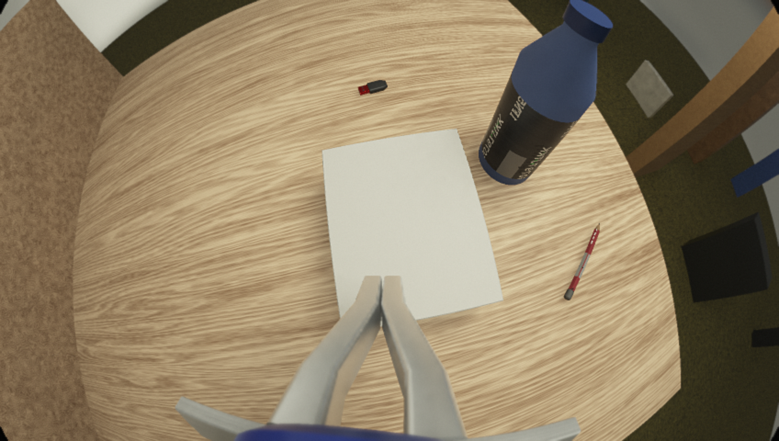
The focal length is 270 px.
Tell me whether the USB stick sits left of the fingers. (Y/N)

Y

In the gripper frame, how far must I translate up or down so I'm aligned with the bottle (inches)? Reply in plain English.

It's 4.0 inches up.

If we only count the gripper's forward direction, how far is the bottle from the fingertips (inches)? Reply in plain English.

Around 2.3 inches forward.

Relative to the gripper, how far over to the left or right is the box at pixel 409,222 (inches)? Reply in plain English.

For the box: 0.5 inches to the right.

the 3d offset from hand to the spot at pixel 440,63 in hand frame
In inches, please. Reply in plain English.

2.3 inches to the right, 6.1 inches up and 10.6 inches forward to reach the spot at pixel 440,63.

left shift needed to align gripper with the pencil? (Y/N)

N

